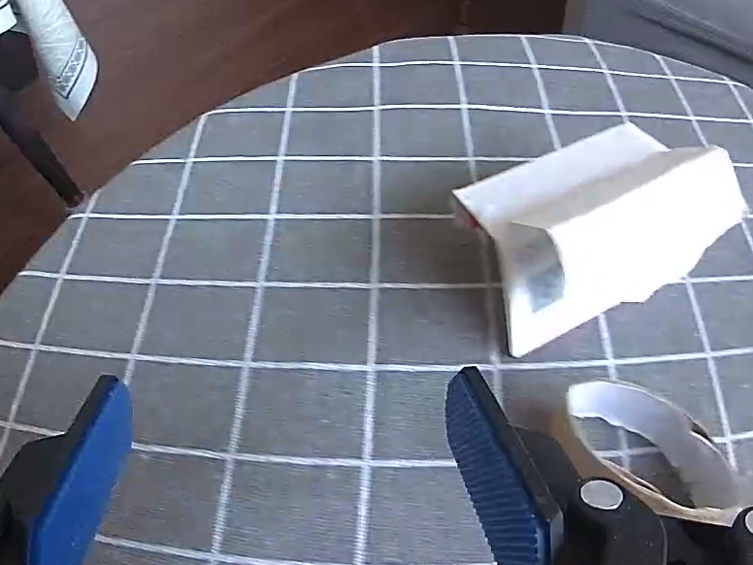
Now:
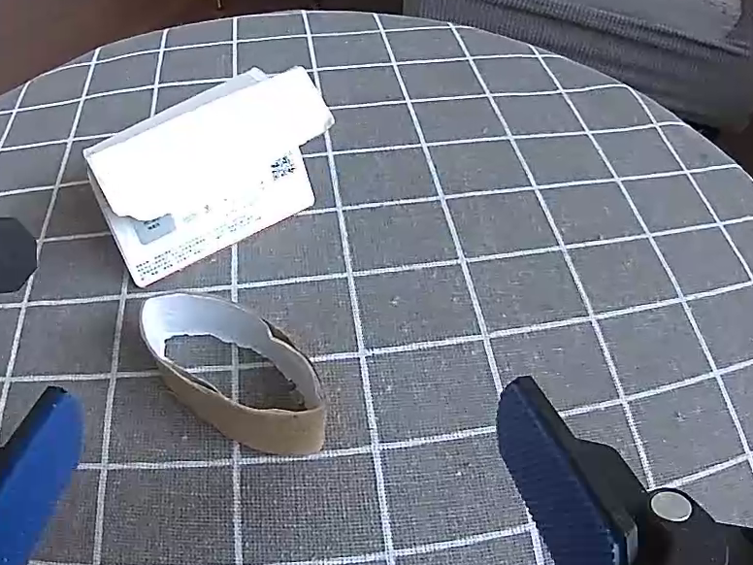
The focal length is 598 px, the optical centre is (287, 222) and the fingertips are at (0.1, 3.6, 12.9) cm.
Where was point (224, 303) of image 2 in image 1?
[642, 392]
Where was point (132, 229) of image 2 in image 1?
[527, 292]
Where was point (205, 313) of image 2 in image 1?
[623, 402]
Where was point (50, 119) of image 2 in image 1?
[336, 131]
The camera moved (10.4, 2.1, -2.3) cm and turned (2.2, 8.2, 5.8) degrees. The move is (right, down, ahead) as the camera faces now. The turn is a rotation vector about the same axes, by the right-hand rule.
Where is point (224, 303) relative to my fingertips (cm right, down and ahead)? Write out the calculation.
Match in image 1: (642, 392)
Lens distortion: too large to triangulate
Estimated depth ≈ 18.0 cm
Right of the camera = (x - centre x) * depth / focal length = (224 - 287) * 18.0 / 598 = -1.9 cm
Down from the camera = (y - centre y) * depth / focal length = (303 - 222) * 18.0 / 598 = 2.4 cm
From the fingertips = (right, down, depth) - fingertips = (-1.9, 2.4, 18.0) - (0.1, 3.6, 12.9) = (-2.0, -1.2, 5.1) cm
Between the fingers? no
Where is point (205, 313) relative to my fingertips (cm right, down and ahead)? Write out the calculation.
Match in image 1: (623, 402)
Lens distortion: too large to triangulate
Estimated depth ≈ 18.6 cm
Right of the camera = (x - centre x) * depth / focal length = (205 - 287) * 18.6 / 598 = -2.6 cm
Down from the camera = (y - centre y) * depth / focal length = (313 - 222) * 18.6 / 598 = 2.8 cm
From the fingertips = (right, down, depth) - fingertips = (-2.6, 2.8, 18.6) - (0.1, 3.6, 12.9) = (-2.7, -0.8, 5.7) cm
Between the fingers? no
